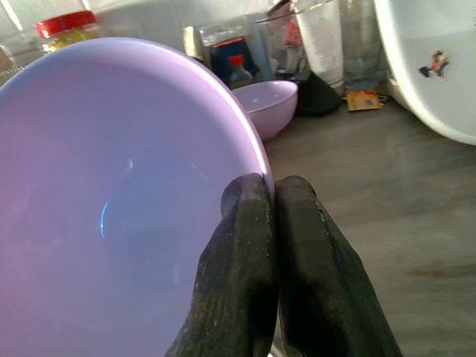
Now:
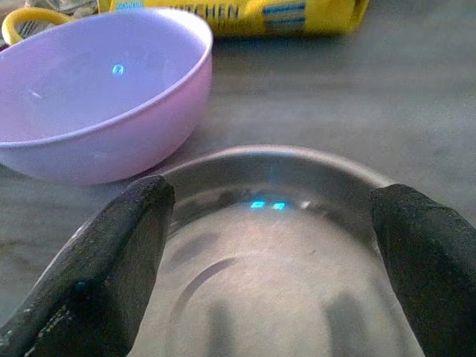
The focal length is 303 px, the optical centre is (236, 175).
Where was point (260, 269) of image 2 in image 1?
out of view
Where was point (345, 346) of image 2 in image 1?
out of view
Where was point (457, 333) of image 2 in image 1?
on the gripper
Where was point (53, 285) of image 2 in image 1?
on the gripper
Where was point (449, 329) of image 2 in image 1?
on the gripper
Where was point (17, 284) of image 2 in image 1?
out of view
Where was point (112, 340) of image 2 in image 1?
on the gripper
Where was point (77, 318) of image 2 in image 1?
on the gripper
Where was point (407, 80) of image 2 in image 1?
hidden
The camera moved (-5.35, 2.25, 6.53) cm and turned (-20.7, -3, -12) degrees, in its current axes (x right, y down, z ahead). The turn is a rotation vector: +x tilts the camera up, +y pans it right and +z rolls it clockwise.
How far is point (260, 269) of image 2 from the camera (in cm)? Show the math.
Same point in image 1: out of view, so can't triangulate
Depth ~ 13.1 cm
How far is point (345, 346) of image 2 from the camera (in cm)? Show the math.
Same point in image 1: out of view, so can't triangulate
Depth ~ 10.7 cm
